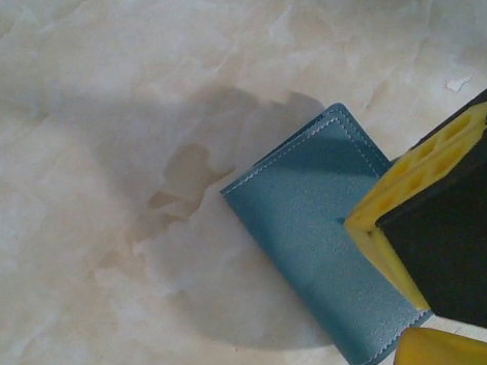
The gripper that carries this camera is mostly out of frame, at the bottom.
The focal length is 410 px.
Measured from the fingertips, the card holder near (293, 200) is 11 centimeters away.
